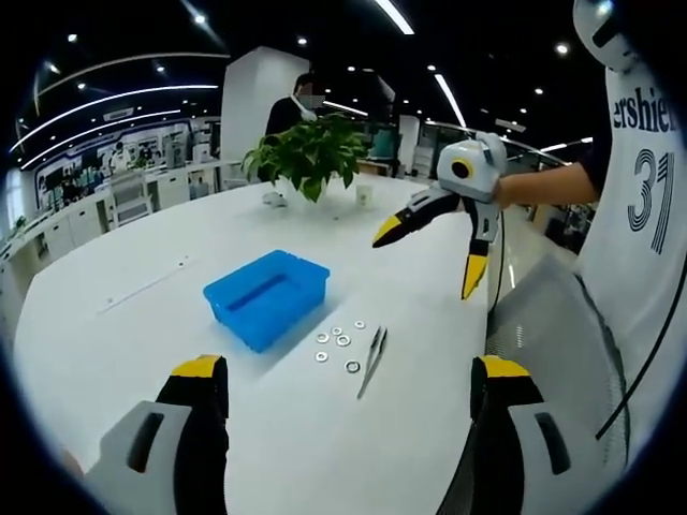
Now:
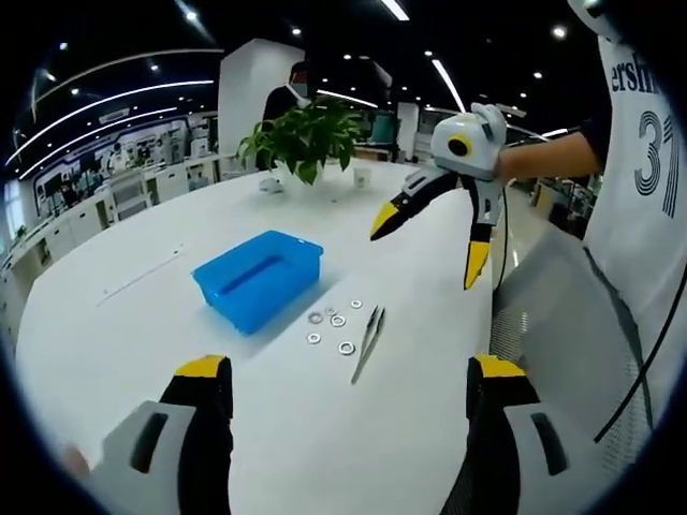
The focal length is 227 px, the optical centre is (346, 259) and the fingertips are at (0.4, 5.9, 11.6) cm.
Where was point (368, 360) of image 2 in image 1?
[372, 378]
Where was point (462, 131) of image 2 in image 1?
[464, 155]
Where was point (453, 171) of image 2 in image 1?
[455, 192]
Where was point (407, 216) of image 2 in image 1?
[409, 229]
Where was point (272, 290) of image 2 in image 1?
[279, 309]
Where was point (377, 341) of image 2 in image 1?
[380, 360]
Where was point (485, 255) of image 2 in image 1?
[482, 268]
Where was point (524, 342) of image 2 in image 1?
[516, 359]
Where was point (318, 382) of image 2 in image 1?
[326, 398]
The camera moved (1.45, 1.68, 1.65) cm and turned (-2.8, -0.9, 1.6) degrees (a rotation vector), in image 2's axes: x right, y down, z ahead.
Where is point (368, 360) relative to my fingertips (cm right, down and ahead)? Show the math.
Match in image 1: (372, 378)
Lens distortion: too large to triangulate
Depth by eye ≈ 23.2 cm
Right of the camera ≈ 2.4 cm
Down from the camera ≈ 11.2 cm
Offset = (right, down, depth) − fingertips = (2.4, 11.2, 23.2) − (0.4, 5.9, 11.6) = (2.0, 5.3, 11.6) cm
Is that point where the fingertips would close? no
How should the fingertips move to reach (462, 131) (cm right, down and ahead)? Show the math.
Match in image 1: (464, 155)
Lens distortion: too large to triangulate
Depth by eye ≈ 18.1 cm
Right of the camera ≈ 11.7 cm
Down from the camera ≈ -13.0 cm
Offset = (right, down, depth) − fingertips = (11.7, -13.0, 18.1) − (0.4, 5.9, 11.6) = (11.3, -18.9, 6.5) cm
Is that point where the fingertips would close? no
